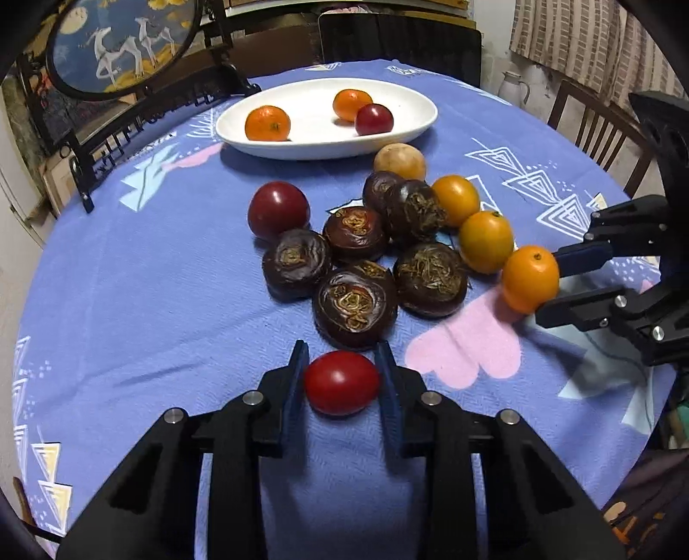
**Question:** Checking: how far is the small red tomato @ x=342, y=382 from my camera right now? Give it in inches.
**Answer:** 3.8

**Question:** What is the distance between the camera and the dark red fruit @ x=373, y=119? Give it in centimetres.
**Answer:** 20.9

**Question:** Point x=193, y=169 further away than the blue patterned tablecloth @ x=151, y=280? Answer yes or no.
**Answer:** Yes

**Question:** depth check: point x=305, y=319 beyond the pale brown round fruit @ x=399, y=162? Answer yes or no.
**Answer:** No

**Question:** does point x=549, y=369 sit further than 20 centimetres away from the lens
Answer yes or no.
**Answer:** No

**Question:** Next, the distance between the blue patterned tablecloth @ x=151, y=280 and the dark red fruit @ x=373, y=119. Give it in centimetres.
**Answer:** 23.2

